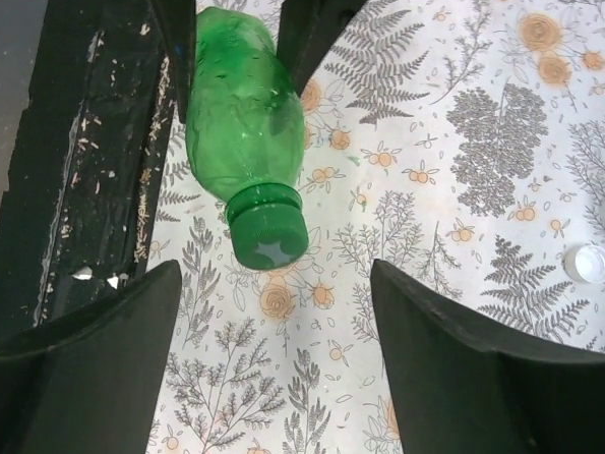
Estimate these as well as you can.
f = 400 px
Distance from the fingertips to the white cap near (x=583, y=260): 30.4 cm.
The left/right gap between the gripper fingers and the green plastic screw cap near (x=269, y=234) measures 0.2 cm to the left.
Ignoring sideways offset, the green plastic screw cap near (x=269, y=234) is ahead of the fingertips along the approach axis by 0.8 cm.
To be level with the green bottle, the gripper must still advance 5.1 cm.
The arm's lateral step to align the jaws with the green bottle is 1.4 cm to the left.
